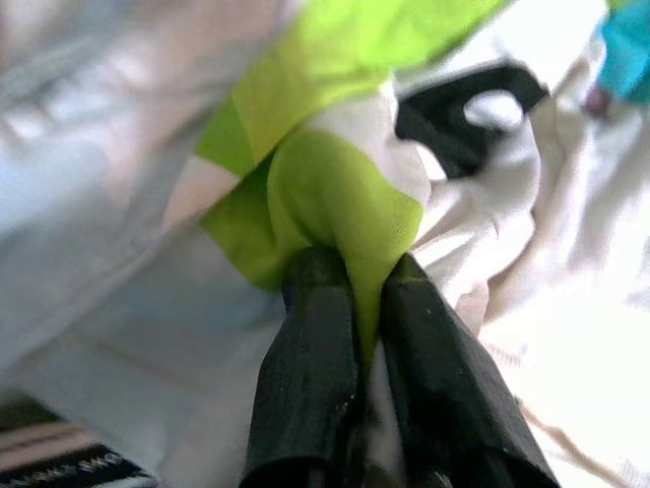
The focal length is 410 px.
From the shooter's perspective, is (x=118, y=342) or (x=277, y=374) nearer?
(x=277, y=374)

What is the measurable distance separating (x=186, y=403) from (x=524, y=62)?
14.2cm

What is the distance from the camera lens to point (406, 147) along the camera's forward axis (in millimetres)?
107

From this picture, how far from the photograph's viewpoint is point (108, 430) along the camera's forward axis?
88mm

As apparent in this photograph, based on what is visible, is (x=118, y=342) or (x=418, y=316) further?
(x=118, y=342)

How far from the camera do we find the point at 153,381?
0.091 metres

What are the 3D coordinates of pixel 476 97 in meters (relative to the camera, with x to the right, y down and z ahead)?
(0.050, -0.046, 0.130)

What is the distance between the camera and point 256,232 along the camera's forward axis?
0.312ft

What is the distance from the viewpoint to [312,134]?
8.8 centimetres

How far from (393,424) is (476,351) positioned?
0.018 m

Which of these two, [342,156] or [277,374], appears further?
[342,156]

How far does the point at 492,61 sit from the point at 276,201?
91mm

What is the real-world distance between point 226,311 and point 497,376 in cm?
6.1

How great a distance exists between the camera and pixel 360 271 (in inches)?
3.03

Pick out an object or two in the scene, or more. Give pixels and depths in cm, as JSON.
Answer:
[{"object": "lime-green garment", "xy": [334, 184], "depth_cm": 8.3}]

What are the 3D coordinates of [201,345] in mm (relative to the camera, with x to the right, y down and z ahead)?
(-28, 25, 96)

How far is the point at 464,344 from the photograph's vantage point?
63 mm

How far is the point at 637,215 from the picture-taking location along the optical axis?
12.0 cm
